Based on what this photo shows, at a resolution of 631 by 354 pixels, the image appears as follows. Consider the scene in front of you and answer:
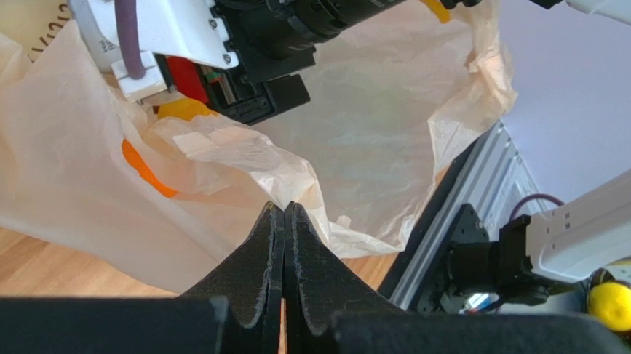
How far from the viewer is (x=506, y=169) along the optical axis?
797mm

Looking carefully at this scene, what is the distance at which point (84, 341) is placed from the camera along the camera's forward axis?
3.1 centimetres

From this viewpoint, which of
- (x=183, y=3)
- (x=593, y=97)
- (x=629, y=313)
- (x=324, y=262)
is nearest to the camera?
(x=324, y=262)

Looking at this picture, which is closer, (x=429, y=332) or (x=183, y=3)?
(x=429, y=332)

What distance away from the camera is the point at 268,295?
0.08m

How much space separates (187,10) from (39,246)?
7.60 inches

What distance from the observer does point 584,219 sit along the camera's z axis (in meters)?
0.44

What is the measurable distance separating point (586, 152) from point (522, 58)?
19.5cm

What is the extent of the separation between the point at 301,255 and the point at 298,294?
0.02 m

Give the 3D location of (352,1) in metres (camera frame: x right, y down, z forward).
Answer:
(0.018, -0.085, 0.227)

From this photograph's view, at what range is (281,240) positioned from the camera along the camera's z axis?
11.3 cm

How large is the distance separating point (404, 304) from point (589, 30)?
1.504ft

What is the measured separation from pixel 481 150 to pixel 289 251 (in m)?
0.70

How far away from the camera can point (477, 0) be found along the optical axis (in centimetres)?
20.5

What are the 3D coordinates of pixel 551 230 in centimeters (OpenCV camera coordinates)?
(23.2, 5.2, 48.2)

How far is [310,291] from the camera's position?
8.3 centimetres

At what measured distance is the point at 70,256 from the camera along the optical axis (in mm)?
316

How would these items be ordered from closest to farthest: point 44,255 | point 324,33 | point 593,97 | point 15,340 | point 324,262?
1. point 15,340
2. point 324,262
3. point 324,33
4. point 44,255
5. point 593,97

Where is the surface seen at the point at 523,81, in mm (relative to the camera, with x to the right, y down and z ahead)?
(327, -151, 756)

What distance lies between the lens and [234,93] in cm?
25.4

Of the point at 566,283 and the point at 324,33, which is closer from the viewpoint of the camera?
the point at 324,33

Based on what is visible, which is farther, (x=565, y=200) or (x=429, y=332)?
(x=565, y=200)

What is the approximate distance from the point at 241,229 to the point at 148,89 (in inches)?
2.87
